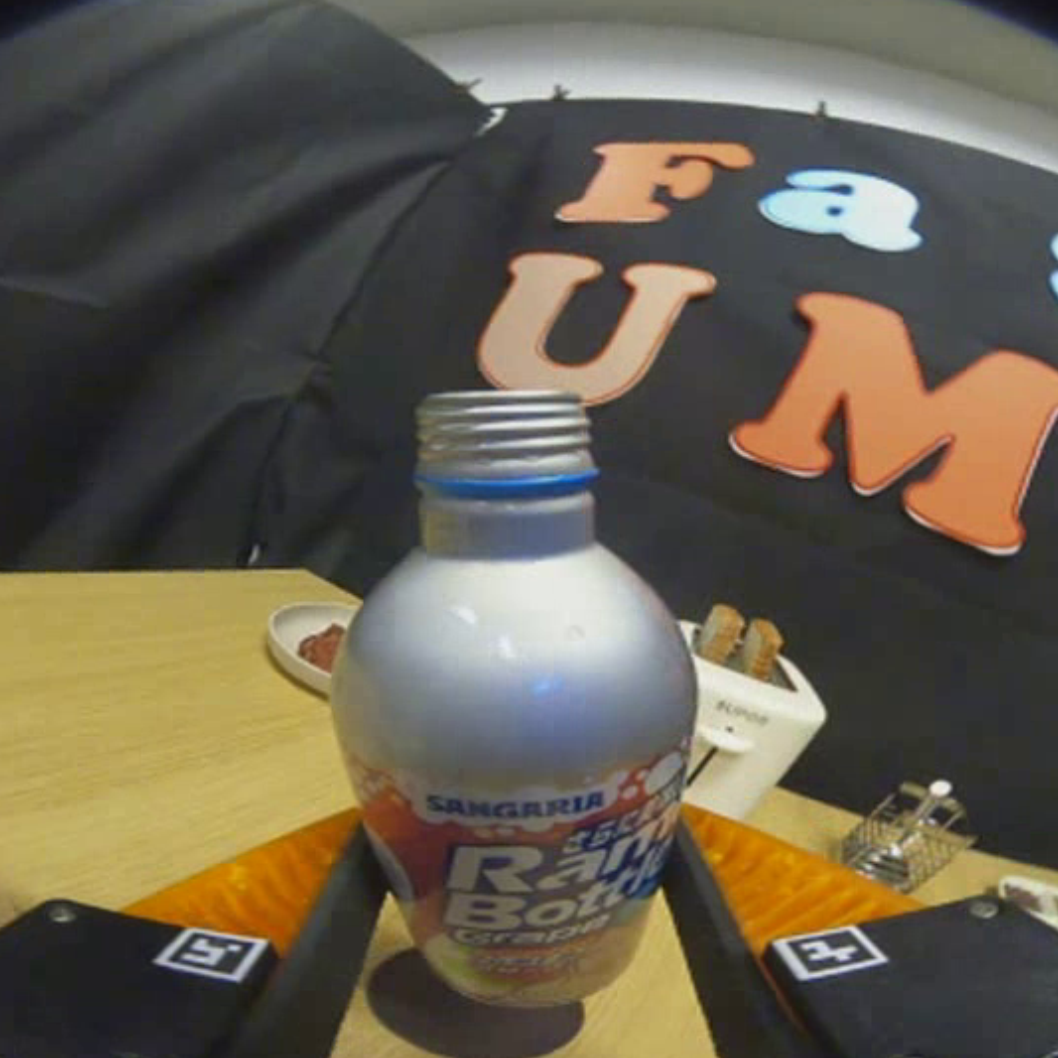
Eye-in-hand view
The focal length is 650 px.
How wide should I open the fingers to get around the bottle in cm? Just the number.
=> 5.7
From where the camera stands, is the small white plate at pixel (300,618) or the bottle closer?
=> bottle
